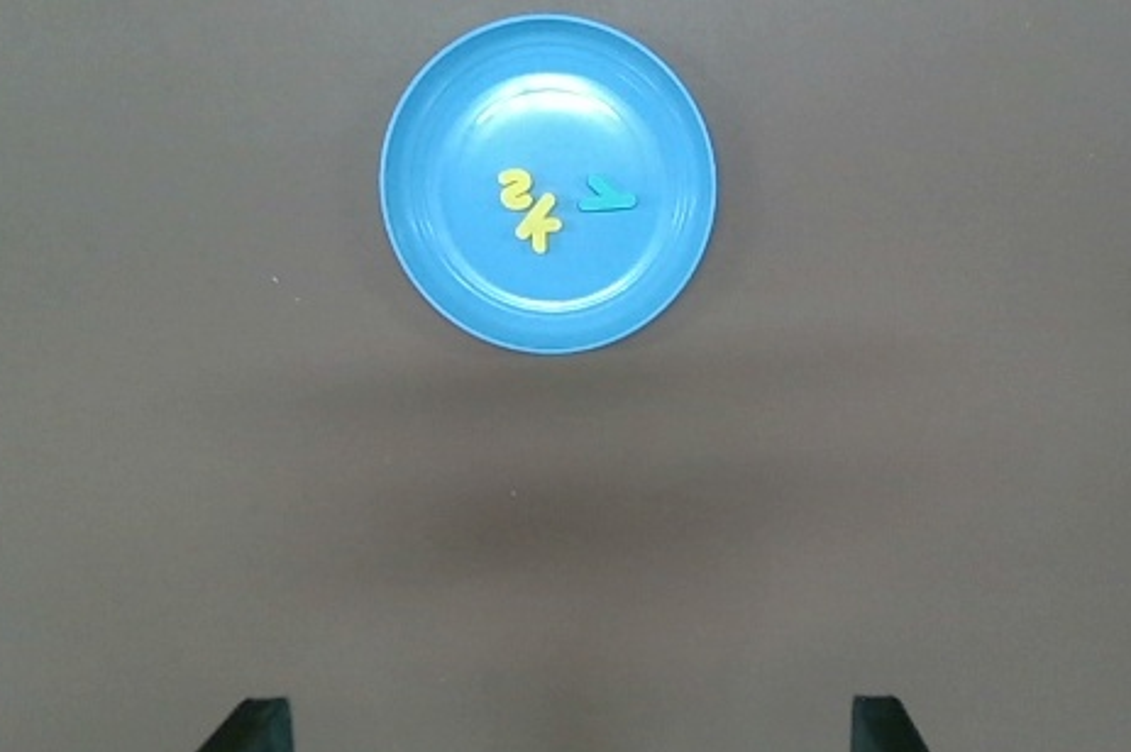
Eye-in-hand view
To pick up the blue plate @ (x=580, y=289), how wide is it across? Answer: about 19.9cm
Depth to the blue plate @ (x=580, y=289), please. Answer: about 59.0cm
